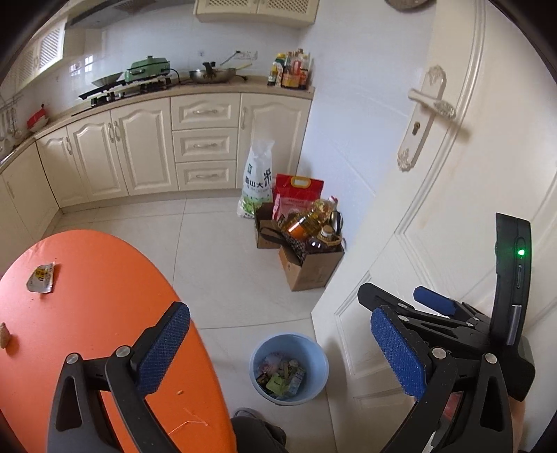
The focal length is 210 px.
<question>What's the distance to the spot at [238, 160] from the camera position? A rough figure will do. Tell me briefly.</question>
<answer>Roughly 146 cm.</answer>
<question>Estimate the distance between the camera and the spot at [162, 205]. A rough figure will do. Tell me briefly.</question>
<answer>The depth is 151 cm.</answer>
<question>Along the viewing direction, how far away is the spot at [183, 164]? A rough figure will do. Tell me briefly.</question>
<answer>Maybe 139 cm.</answer>
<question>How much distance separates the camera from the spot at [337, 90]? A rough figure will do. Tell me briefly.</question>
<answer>The camera is 91 cm from the spot at [337, 90].</answer>
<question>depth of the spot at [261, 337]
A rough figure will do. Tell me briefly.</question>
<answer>Approximately 98 cm.</answer>
